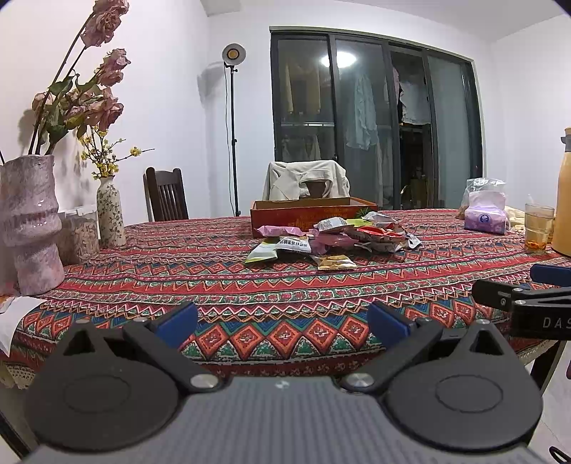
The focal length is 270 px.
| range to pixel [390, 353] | 7.0 centimeters |
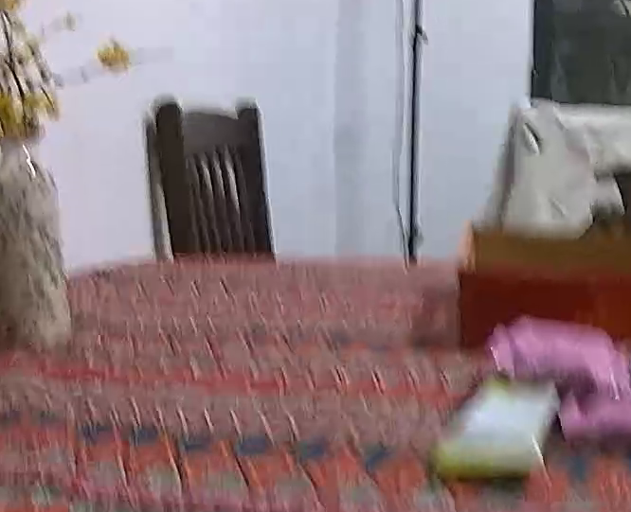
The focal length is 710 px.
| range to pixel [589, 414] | 37.0 centimeters |
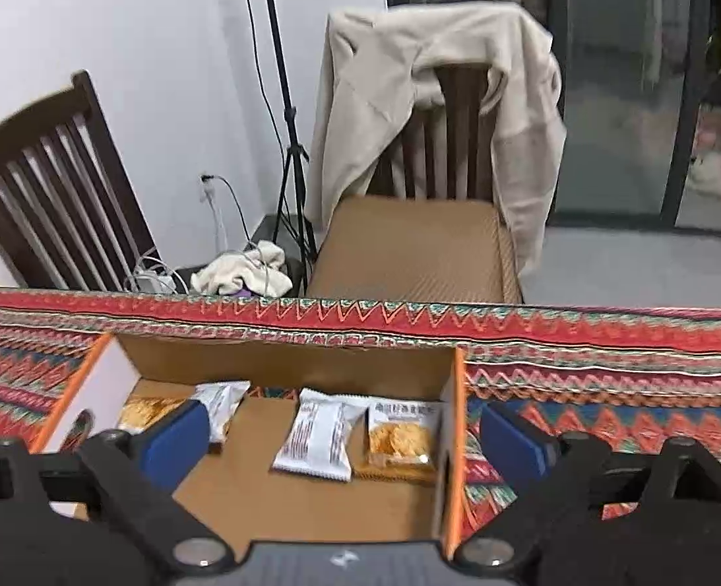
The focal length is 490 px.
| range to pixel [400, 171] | 111.8 centimeters |
